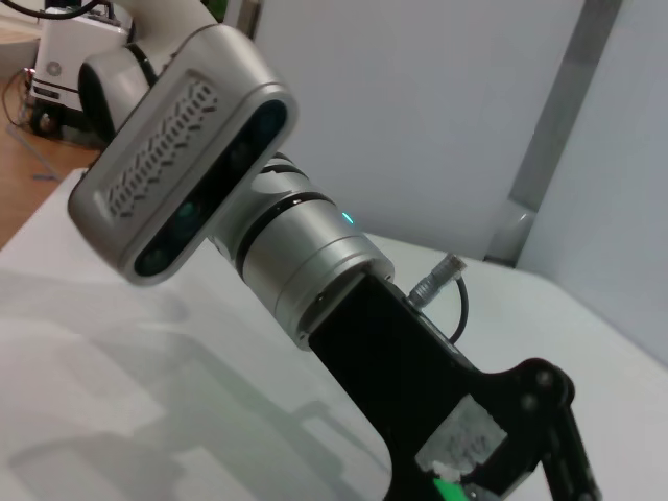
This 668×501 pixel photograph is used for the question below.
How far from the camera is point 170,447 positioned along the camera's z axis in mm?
299

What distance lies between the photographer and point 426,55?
80.9 centimetres

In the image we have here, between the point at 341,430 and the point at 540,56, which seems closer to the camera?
the point at 341,430

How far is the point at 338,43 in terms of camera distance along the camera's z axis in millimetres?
778

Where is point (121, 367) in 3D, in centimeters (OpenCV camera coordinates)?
(-12.1, 6.4, 35.0)

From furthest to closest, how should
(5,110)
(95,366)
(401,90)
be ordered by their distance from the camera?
1. (5,110)
2. (401,90)
3. (95,366)

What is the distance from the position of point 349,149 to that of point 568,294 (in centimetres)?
35.7

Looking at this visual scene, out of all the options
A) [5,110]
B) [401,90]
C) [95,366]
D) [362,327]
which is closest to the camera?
[362,327]

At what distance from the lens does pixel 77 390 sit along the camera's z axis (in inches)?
12.52

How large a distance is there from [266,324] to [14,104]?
3201 mm

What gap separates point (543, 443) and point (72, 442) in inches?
7.85

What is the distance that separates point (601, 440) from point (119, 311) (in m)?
0.349

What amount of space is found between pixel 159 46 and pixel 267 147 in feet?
0.601

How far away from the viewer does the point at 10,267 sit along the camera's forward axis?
1.382 ft

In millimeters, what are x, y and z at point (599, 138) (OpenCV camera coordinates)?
(344, -151, 849)

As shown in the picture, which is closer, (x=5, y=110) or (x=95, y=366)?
(x=95, y=366)

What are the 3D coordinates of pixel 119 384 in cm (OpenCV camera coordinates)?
(-11.6, 7.0, 33.4)

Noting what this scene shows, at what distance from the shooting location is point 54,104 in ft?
9.817

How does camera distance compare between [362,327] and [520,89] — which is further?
[520,89]

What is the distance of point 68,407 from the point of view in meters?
0.303

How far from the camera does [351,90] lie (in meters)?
0.803

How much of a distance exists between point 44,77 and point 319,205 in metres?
3.074

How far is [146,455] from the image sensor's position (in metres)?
0.289
